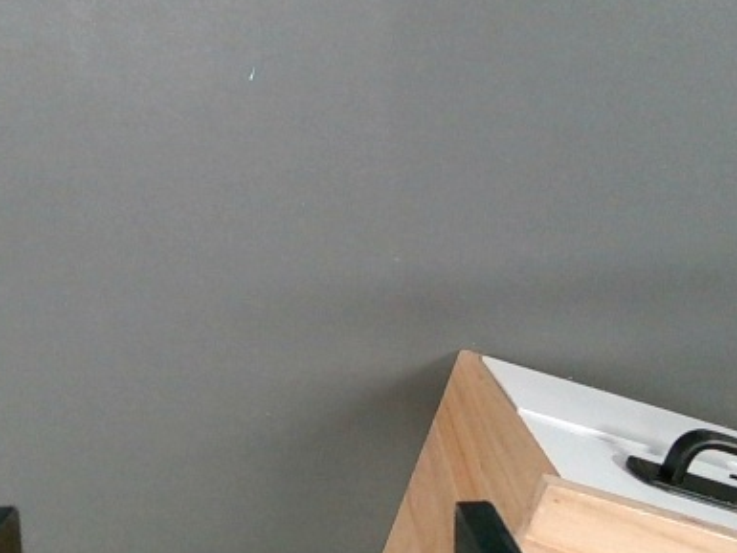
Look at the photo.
Find the distance between the point at 728,41 and the camera. (in m) Roughly is fine.
~0.54 m

depth from camera for the point at 71,132
(in m) Roughly is fine.
~0.51 m

distance from camera to the point at 335,550 (m)? Roughly is fine.
~0.60 m

Does the point at 736,307 fall at a range of less than 0.3 m from the camera?
nope

